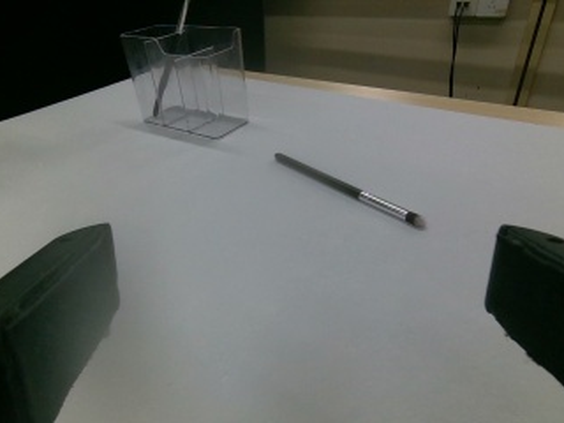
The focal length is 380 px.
Operator: What's the range from the camera to the spot at (74, 390)? (Unit: cm) A rough figure will do.
Robot: 18
Operator: Check if the spot at (113, 326) is closer to camera than the spot at (527, 124). (Y/N)
Robot: Y.
Operator: Kindly provide the distance between the spot at (67, 140) and the spot at (74, 390). (Unit: cm) A rough figure will do.
Robot: 34
Operator: please estimate depth for the spot at (503, 53)
(Unit: cm) A rough figure will do.
Robot: 127
Operator: Please determine how far apart the spot at (136, 171) and the spot at (133, 267) are. (Unit: cm) A rough figure will do.
Robot: 14
Operator: For this photo, is the spot at (133, 267) or the spot at (67, 140) closer to the camera?
Robot: spot at (133, 267)
Operator: Let me check the distance from the spot at (503, 53) to the spot at (527, 124). (Unit: cm) A rough figure will do.
Robot: 110
Operator: What's the depth to the spot at (136, 171)? (Unit: cm) A rough figure will do.
Robot: 36
